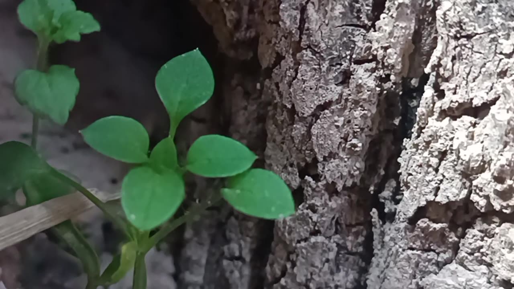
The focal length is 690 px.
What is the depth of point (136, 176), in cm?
11.2
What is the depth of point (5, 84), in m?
0.16
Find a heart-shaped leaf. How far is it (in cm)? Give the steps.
Pixel: (184, 86)
Opposite edges: (170, 133), (197, 49)
Span in the image = sqrt((197 - 170)^2 + (133 - 49)^2) = 88 px
Actual span ≈ 1.6 cm
Depth = focal length * actual span / span in the image = 690 * 1.6 / 88 = 12.5 cm
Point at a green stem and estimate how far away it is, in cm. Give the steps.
Pixel: (43, 69)
Opposite edges: (33, 148), (43, 39)
Span in the image = sqrt((43 - 33)^2 + (148 - 39)^2) = 109 px
Actual span ≈ 2.1 cm
Depth = focal length * actual span / span in the image = 690 * 2.1 / 109 = 13.3 cm
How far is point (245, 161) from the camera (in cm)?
12.0
